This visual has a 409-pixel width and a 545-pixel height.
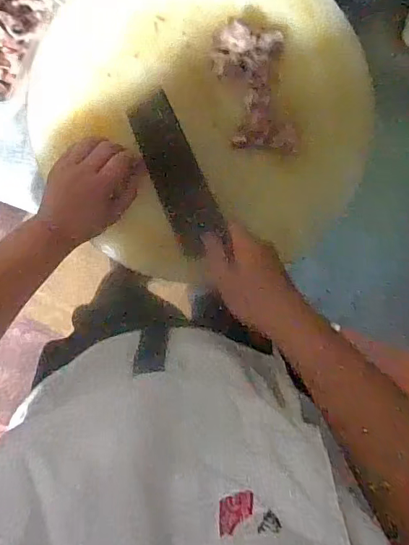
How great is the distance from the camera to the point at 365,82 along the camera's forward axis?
0.616 meters

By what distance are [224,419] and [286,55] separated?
1.416 feet

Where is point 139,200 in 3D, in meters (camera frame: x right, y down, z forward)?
(-0.088, -0.103, 0.589)

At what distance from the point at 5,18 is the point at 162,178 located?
0.302 m

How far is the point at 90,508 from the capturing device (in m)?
0.314

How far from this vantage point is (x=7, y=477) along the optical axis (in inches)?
12.56

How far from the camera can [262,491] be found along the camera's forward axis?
1.188ft

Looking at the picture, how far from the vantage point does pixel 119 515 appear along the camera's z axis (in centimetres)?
31.5

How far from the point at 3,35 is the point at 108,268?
1.115 ft

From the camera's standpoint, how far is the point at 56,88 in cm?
53.4

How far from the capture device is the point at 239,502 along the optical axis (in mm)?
343

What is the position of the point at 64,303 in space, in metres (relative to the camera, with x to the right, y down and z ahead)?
(-0.170, 0.025, 0.565)

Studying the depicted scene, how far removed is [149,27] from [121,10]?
0.146ft

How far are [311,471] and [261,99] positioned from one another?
1.308 ft

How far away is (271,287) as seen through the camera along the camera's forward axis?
1.818 feet

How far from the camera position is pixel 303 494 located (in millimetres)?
369

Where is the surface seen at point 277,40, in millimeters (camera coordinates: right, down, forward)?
(98, -308, 539)
